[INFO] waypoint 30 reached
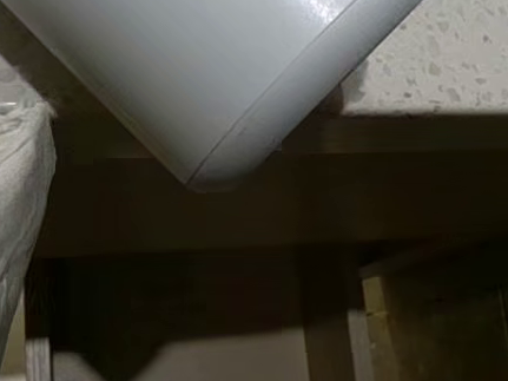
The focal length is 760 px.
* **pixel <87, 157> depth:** 20.2 centimetres
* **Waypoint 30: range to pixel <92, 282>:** 75.6 centimetres
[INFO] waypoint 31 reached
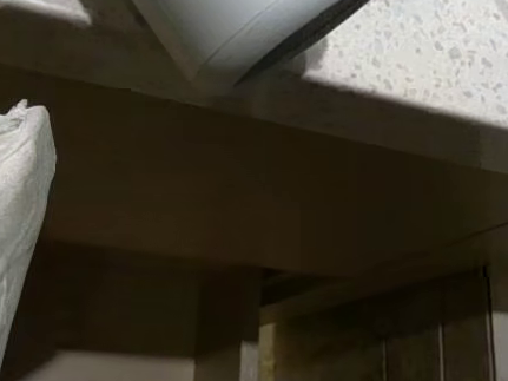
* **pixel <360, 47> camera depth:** 26.2 centimetres
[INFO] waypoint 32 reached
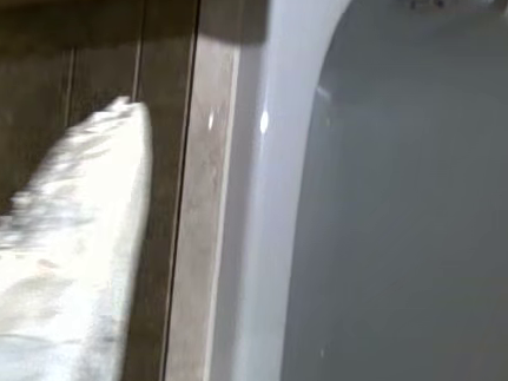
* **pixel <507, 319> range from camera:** 109.4 centimetres
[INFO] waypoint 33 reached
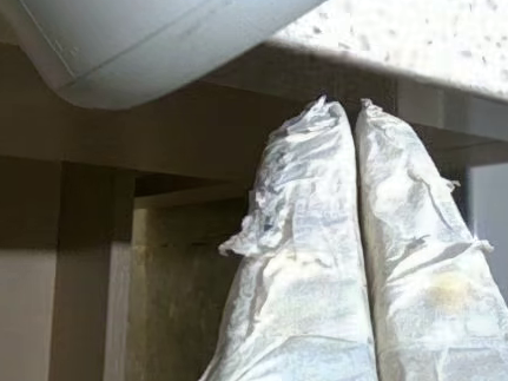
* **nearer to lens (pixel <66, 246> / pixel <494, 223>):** Pixel <494, 223>
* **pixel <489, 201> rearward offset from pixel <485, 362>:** 47.0 centimetres
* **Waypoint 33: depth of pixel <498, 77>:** 19.9 centimetres
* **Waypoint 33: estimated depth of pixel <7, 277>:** 72.1 centimetres
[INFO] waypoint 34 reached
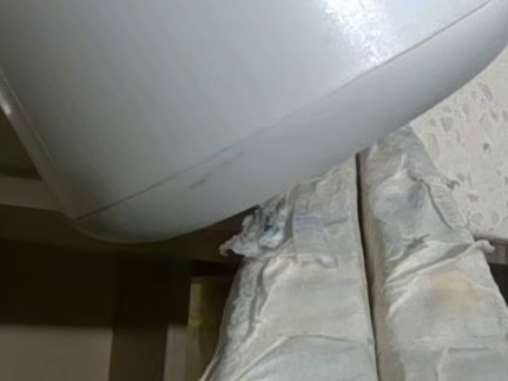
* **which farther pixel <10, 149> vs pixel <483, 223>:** Pixel <483, 223>
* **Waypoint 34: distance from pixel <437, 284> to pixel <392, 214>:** 1.2 centimetres
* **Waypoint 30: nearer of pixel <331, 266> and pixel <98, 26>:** Pixel <98, 26>
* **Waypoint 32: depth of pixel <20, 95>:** 69.6 centimetres
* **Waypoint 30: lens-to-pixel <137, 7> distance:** 12.8 centimetres
